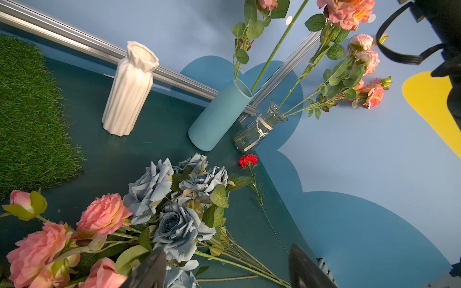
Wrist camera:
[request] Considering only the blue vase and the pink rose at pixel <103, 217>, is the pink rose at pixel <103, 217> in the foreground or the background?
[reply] the foreground
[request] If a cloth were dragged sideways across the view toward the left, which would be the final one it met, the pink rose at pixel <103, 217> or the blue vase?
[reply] the pink rose
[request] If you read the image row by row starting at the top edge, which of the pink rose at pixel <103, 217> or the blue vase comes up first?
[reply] the blue vase
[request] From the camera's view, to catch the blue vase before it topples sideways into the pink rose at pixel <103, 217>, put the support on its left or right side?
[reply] left
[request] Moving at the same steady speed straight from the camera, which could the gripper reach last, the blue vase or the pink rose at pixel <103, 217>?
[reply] the blue vase
